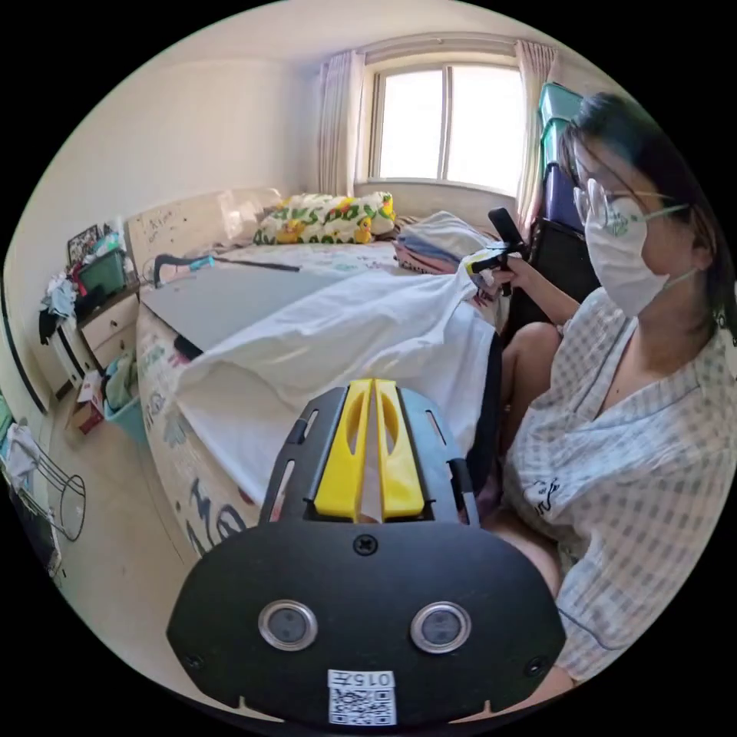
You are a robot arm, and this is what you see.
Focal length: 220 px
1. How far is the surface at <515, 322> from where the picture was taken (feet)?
3.4 ft
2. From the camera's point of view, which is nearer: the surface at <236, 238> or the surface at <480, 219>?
the surface at <480, 219>
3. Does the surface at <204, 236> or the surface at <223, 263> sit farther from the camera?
the surface at <204, 236>
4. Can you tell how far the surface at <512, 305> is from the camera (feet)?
3.3 ft
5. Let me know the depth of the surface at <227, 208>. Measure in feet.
5.6 ft
